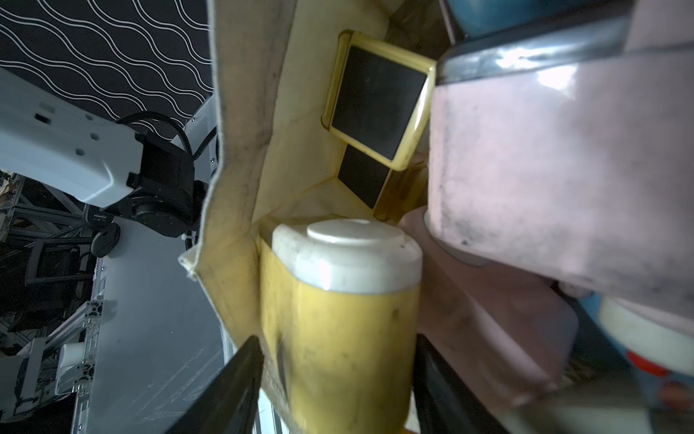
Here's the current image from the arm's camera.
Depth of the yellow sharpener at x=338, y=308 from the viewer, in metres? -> 0.070 metres.
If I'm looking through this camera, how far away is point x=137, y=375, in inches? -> 16.1 inches.
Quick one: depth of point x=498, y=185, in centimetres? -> 6.2 centimetres.
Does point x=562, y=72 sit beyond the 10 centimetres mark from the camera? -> No.
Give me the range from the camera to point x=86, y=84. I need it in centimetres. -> 43.0 centimetres.
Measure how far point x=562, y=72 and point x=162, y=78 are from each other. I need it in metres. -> 0.597 metres.
